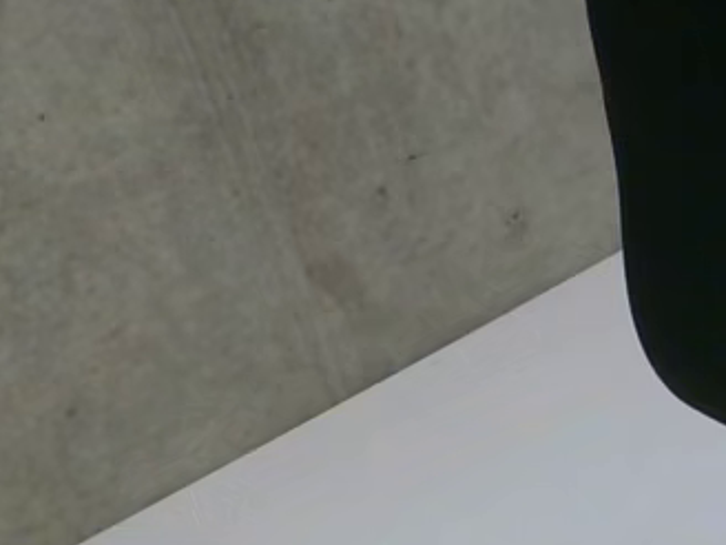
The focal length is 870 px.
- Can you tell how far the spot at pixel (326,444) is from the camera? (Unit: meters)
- It's roughly 0.703 meters from the lens.
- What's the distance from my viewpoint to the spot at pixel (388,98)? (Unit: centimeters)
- It's roughly 73.6 centimeters from the lens.
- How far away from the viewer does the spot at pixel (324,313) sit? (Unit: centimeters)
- About 74.3 centimeters from the camera.
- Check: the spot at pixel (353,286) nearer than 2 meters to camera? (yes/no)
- yes
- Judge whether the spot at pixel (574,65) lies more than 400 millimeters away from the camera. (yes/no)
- yes
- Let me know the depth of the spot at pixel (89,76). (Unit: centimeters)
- I'd say 62.9 centimeters.
